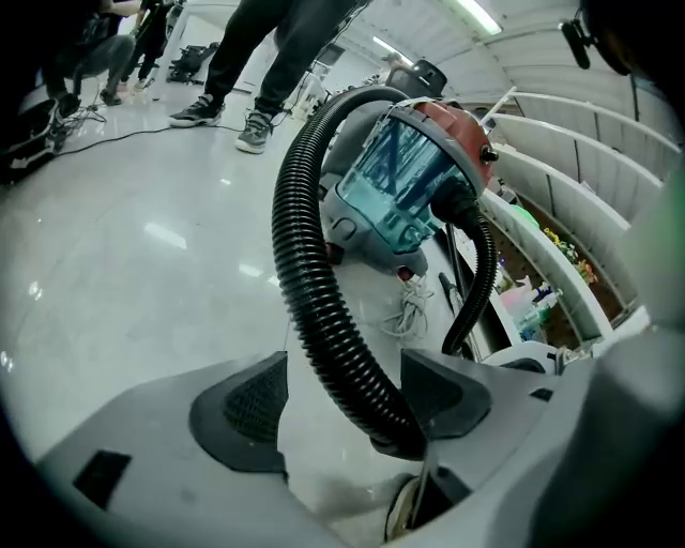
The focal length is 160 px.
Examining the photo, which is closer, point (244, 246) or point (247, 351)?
point (247, 351)

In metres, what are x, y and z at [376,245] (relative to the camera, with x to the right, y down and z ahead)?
(0.066, -0.063, 0.360)

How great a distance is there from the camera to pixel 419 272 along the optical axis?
44.2cm

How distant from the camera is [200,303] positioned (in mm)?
168

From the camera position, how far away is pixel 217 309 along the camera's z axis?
178 mm

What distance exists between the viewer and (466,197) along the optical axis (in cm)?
24.4

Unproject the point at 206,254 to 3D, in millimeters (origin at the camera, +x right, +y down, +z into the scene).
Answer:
(-221, -30, 206)

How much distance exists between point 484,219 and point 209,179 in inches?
23.26

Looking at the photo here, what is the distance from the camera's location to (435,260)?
0.955 m

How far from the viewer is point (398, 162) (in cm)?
27.2

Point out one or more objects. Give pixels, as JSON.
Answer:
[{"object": "ribbed hose", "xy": [310, 278]}]

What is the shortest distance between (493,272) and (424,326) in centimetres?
28.1

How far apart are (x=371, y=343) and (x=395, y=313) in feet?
0.390

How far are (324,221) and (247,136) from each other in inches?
18.41

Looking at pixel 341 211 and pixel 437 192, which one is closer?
pixel 437 192

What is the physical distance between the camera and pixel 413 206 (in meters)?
0.304

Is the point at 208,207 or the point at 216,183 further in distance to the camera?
the point at 216,183

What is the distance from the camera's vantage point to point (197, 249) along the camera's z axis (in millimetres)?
200
